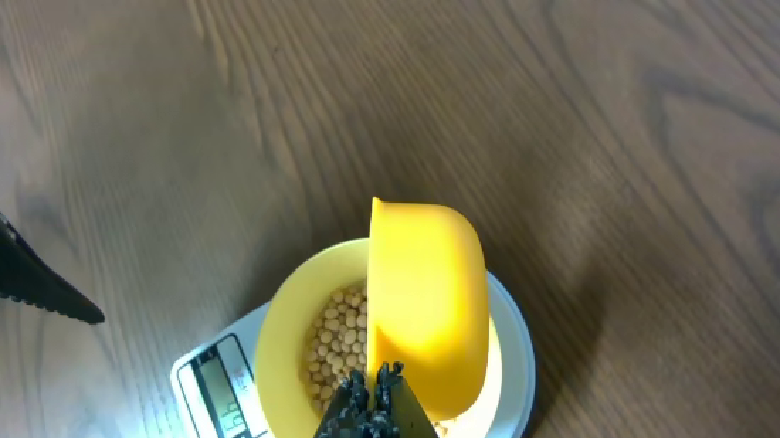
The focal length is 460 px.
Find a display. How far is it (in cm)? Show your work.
Location: (226, 410)
Edges: (206, 362), (236, 435)
Apparent size = √((236 - 206)² + (435 - 362)²) = 79 px
Actual size ≈ 5.3 cm
Depth = focal length · actual size / apparent size = 460 · 5.3 / 79 = 30.9 cm
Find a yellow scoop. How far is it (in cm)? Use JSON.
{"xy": [427, 325], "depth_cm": 10.9}
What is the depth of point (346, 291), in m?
0.263
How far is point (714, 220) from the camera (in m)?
0.268
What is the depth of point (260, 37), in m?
0.396
